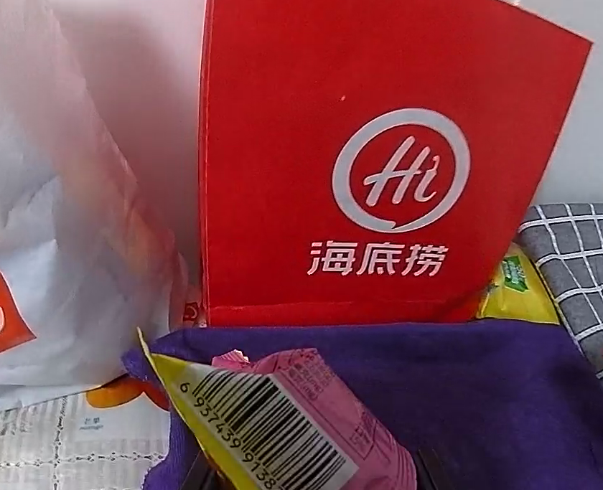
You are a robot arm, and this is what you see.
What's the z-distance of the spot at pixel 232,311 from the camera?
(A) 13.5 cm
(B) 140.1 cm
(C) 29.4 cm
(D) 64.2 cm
C
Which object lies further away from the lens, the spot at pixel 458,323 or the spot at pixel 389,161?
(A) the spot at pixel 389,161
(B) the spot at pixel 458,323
B
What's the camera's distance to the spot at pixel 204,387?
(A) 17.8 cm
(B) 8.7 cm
B
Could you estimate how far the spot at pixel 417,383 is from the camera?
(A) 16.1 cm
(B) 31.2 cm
B
